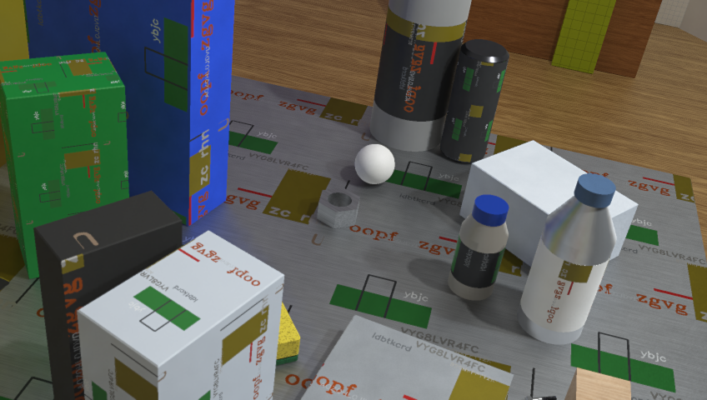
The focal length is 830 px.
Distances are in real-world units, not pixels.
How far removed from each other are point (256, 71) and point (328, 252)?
186.8 centimetres

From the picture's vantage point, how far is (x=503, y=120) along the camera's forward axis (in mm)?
2512

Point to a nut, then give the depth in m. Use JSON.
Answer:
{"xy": [338, 207], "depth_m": 0.814}

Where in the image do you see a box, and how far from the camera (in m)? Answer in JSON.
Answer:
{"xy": [62, 140], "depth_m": 0.648}

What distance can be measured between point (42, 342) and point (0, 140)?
38.7 centimetres

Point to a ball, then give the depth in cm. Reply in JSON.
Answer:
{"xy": [374, 163], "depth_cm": 86.5}

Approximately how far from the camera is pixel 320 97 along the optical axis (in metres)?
1.040

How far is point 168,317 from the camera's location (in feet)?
1.503

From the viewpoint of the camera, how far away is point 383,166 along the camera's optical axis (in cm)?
86.7

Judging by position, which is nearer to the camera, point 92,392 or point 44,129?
point 92,392

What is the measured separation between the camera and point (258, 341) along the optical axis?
0.510 meters

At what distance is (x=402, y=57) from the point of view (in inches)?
35.42

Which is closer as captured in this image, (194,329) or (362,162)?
(194,329)

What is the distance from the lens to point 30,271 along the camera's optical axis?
703 mm

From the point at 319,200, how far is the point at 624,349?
12.42 inches

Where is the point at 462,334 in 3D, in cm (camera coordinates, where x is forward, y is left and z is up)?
(71.7, -9.4, -11.6)

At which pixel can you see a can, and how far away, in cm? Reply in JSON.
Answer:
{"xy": [473, 100], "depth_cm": 90.2}

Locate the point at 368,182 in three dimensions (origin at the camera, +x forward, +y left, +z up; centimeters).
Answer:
(88.8, -1.6, 1.8)

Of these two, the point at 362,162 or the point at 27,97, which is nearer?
the point at 27,97

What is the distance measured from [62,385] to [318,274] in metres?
0.265

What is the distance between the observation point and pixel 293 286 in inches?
29.21
